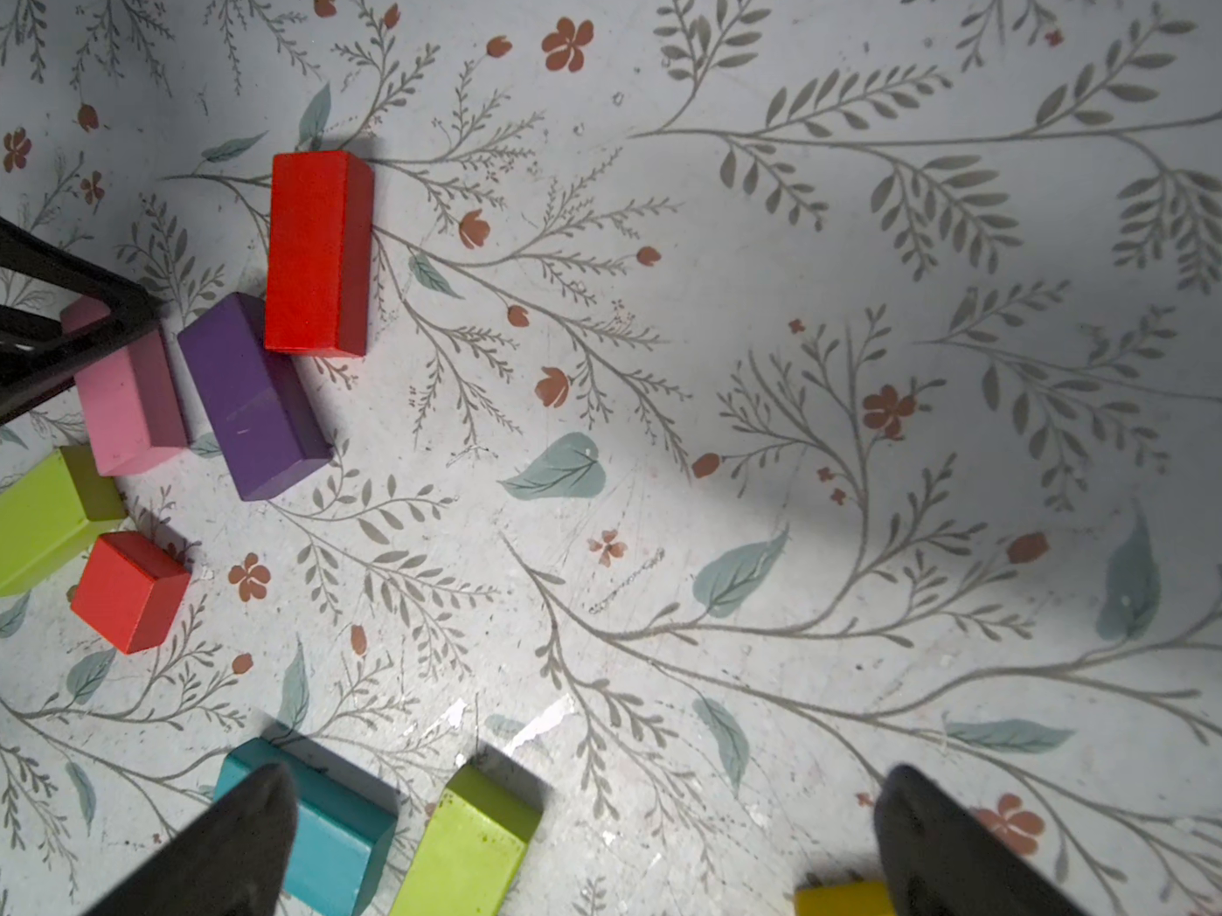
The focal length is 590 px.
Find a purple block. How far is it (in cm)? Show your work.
Location: (270, 438)
Opposite edges: (213, 307), (290, 485)
Apparent span = √((290 - 213)² + (485 - 307)²) = 194 px
True span ≈ 6.3 cm
Depth = focal length · true span / apparent span = 590 · 6.3 / 194 = 19.2 cm
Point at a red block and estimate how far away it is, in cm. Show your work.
Location: (322, 183)
Opposite edges: (269, 250), (370, 255)
Apparent span = √((370 - 269)² + (255 - 250)²) = 101 px
True span ≈ 3.2 cm
Depth = focal length · true span / apparent span = 590 · 3.2 / 101 = 18.7 cm
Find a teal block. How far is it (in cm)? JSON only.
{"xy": [346, 831], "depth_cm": 18.6}
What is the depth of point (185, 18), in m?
0.22
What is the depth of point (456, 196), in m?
0.20
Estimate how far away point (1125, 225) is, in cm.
15.0
